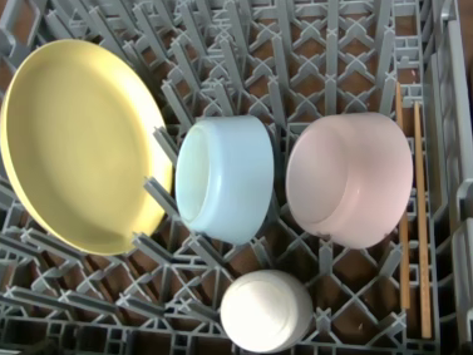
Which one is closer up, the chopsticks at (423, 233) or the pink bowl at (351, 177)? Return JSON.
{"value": "pink bowl"}
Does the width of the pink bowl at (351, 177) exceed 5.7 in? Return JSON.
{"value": false}
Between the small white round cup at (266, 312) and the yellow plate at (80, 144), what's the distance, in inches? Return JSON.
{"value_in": 8.6}
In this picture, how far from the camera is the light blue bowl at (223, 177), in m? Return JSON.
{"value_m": 0.316}
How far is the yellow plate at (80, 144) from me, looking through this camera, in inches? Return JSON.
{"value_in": 14.1}
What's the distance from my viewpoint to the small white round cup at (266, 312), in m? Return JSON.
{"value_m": 0.291}
